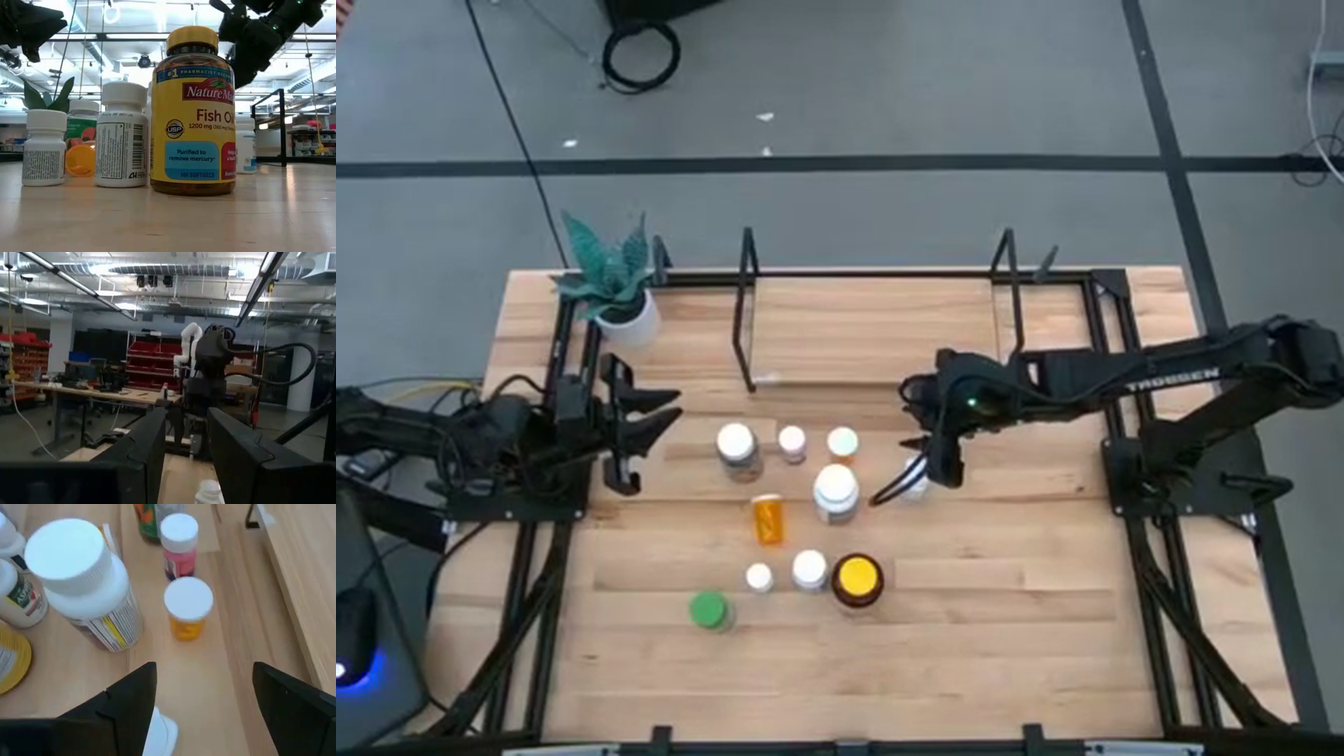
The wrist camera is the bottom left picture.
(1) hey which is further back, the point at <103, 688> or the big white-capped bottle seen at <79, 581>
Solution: point at <103, 688>
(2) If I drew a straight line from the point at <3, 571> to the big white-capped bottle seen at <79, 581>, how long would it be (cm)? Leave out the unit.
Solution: 12.1
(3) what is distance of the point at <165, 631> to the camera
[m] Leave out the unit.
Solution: 0.267
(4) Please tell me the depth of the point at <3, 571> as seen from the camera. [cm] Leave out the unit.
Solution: 22.2
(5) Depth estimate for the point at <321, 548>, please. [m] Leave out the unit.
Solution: 0.247
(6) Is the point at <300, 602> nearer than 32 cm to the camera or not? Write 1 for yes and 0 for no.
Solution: 1
